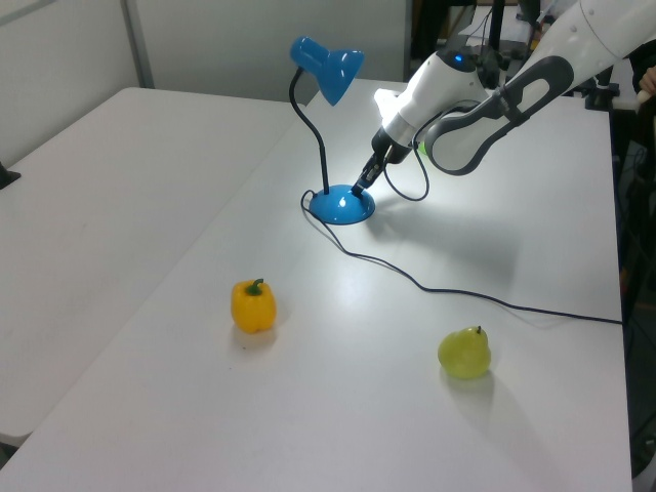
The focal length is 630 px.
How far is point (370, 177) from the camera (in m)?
1.206
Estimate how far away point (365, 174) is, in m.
1.206
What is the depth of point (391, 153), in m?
1.178
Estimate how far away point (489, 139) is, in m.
0.995
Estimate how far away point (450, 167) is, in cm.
103.4
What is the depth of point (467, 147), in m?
1.005
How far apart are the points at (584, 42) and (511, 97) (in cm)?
12.4
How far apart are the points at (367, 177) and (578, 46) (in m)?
0.442
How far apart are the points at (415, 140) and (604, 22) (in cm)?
37.0
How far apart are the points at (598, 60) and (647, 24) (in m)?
0.077
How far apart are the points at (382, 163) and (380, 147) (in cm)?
3.4
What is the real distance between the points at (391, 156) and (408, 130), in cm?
7.3
